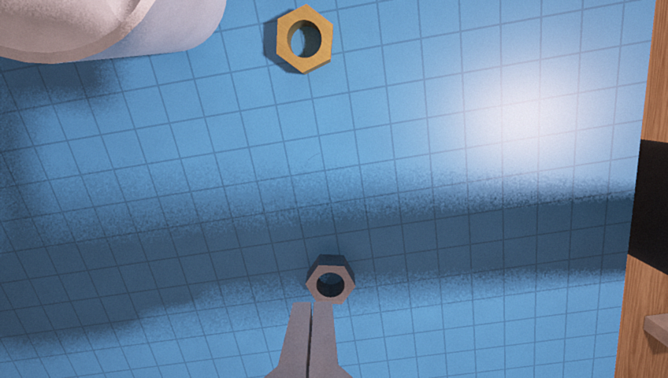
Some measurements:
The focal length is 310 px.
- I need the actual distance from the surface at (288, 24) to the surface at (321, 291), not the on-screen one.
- 14.5 centimetres
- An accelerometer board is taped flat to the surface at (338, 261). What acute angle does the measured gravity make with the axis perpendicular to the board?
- 89°
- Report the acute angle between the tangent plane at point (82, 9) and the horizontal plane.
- 80°
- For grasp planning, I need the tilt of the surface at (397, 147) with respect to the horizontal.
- 0°
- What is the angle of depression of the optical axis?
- 74°
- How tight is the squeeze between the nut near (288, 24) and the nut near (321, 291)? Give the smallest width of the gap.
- 10.4 centimetres
